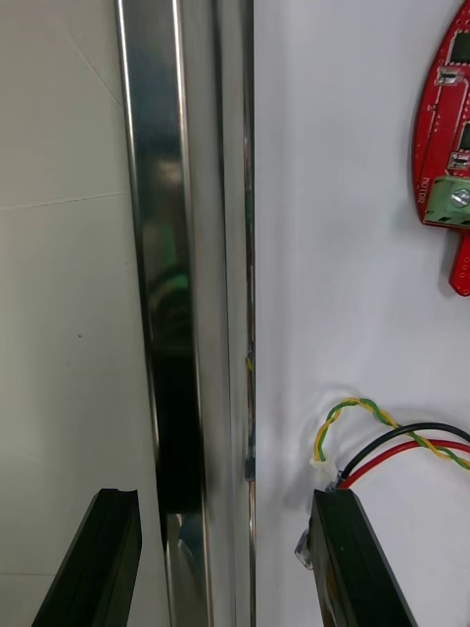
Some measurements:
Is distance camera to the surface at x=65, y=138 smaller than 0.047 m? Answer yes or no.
no
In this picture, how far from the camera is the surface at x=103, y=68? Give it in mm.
about 91 mm
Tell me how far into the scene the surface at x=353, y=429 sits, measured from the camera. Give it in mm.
about 115 mm
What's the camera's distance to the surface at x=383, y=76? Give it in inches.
about 3.5 in
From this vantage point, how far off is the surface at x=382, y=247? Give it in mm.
about 100 mm
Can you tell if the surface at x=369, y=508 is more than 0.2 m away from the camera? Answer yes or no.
no
